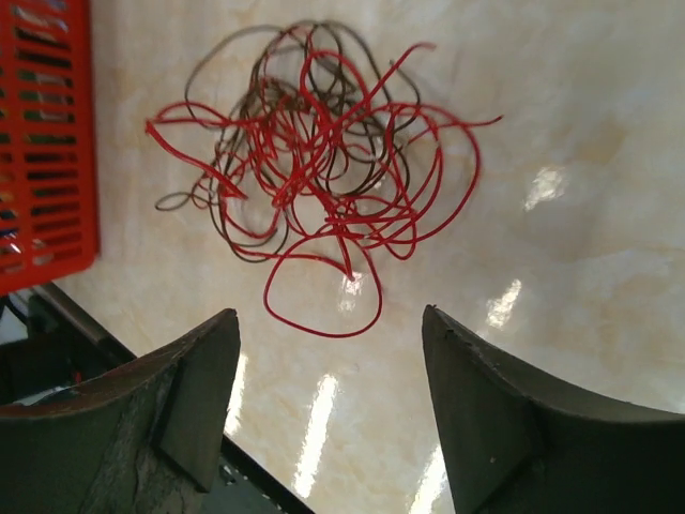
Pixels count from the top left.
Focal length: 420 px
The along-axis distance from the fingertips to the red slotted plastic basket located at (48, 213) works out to 178 mm.
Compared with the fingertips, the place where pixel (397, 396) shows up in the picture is lower.
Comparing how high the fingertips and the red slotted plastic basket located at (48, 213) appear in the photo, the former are lower.
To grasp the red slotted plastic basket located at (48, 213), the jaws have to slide left.
